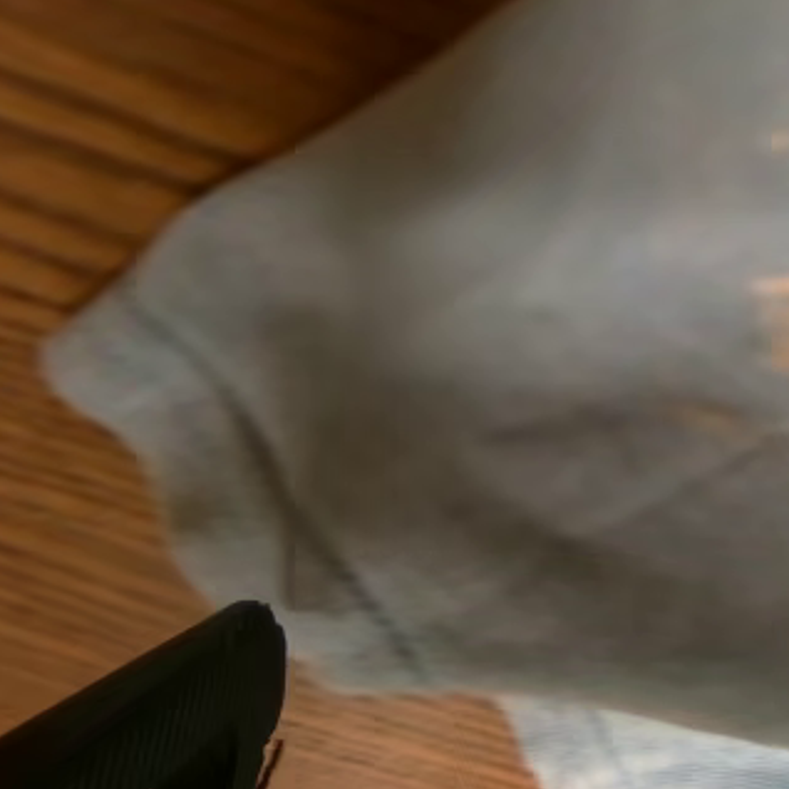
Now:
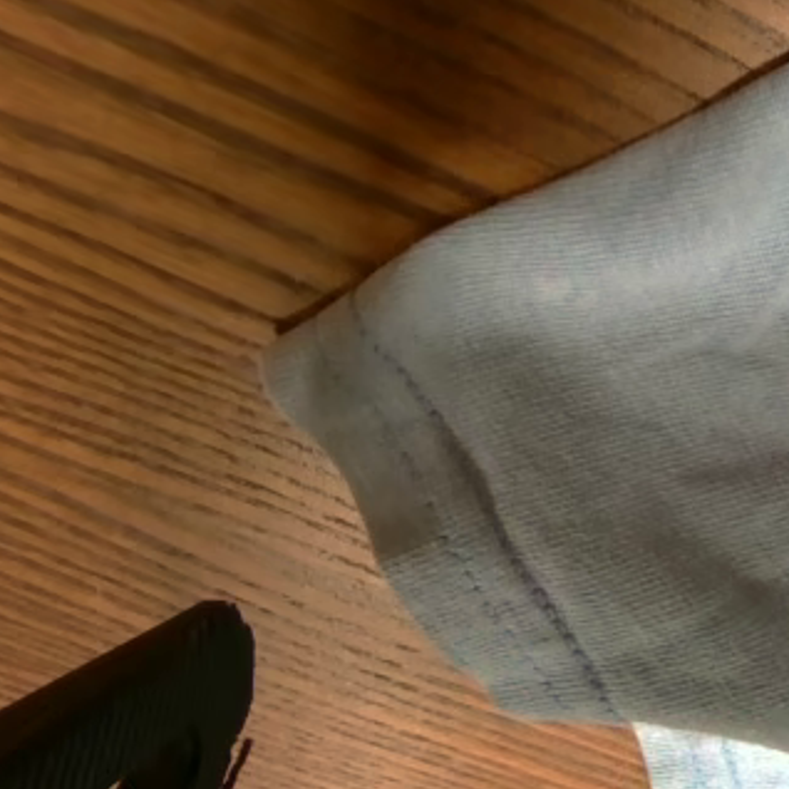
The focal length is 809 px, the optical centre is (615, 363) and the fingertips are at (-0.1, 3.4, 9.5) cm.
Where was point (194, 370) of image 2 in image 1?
out of view
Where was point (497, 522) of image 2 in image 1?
[291, 495]
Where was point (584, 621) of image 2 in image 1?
[388, 590]
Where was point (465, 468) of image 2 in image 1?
[257, 443]
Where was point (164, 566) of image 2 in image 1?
[6, 567]
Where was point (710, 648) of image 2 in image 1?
[520, 610]
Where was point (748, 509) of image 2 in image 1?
[553, 467]
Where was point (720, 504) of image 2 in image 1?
[524, 464]
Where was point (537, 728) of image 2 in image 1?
[399, 704]
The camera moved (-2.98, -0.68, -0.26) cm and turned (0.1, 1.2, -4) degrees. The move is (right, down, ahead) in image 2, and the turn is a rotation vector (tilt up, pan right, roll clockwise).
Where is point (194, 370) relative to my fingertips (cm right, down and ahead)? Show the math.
In image 1: out of view, so can't triangulate
Depth ≈ 11.1 cm
Right of the camera = (x - centre x) · depth / focal length = (194 - 615) · 11.1 / 809 = -5.8 cm
Down from the camera = (y - centre y) · depth / focal length = (370 - 363) · 11.1 / 809 = 0.1 cm
From the fingertips = (right, down, depth) - fingertips = (-5.8, 0.1, 11.1) - (-0.1, 3.4, 9.5) = (-5.7, -3.3, 1.6) cm
Between the fingers? no
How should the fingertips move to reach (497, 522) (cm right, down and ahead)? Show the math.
In image 1: (291, 495)
Lens distortion: small
Corrected for the turn = (291, 495) rotated by (-0.1, -1.2, 4) degrees = (263, 474)
Parallax in x = 263 - 497 = -234 px
Pixels from centre = 263 - 615 = -352 px
Depth = (focal length · move right - pixels from centre · move ahead) / parallax = (809 · (-2.98) - (-352) · (-0.26)) / (-234) = (-2410.82 - 91.52) / (-234) = -2502.34 / (-234) = 10.7 cm
Right of the camera = (x - centre x) · depth / focal length = (497 - 615) · 10.7 / 809 = -1.6 cm
Down from the camera = (y - centre y) · depth / focal length = (522 - 363) · 10.7 / 809 = 2.1 cm
From the fingertips = (right, down, depth) - fingertips = (-1.6, 2.1, 10.7) - (-0.1, 3.4, 9.5) = (-1.5, -1.3, 1.2) cm
Between the fingers? no
